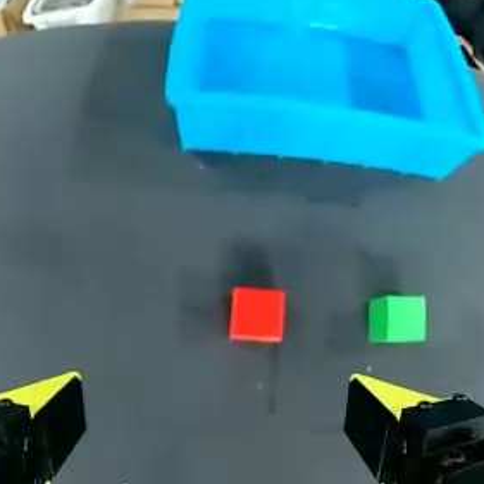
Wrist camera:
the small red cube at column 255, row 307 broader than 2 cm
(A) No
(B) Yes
B
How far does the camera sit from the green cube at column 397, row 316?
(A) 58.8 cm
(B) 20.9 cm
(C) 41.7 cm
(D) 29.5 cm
B
